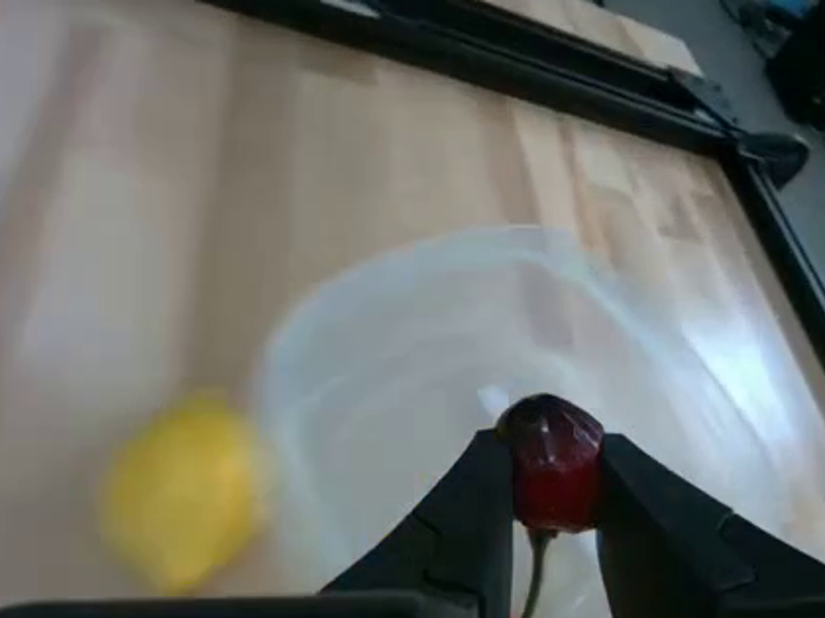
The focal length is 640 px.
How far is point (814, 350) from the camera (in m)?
0.402
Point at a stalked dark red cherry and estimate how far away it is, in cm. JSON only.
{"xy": [550, 432], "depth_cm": 10.2}
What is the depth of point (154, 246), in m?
0.243
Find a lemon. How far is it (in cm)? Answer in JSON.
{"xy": [179, 499], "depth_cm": 16.4}
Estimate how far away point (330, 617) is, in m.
0.035
